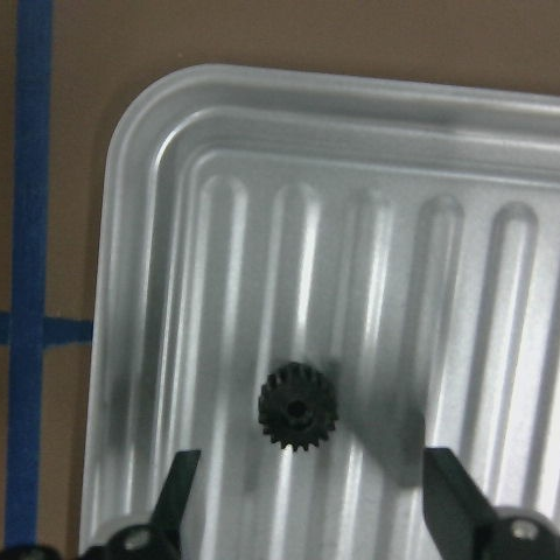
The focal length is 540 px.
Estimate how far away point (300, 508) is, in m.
0.159
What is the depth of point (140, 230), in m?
0.150
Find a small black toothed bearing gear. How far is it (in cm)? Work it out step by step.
Location: (296, 399)
Opposite edges: (293, 362), (301, 446)
Apparent span = sqrt((301 - 293)^2 + (446 - 362)^2) = 84 px
Actual span: about 2.2 cm
Depth = focal length * actual span / apparent span = 540 * 2.2 / 84 = 14.1 cm
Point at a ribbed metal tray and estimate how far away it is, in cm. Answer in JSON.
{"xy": [431, 244], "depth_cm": 15.1}
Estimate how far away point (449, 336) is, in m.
0.153
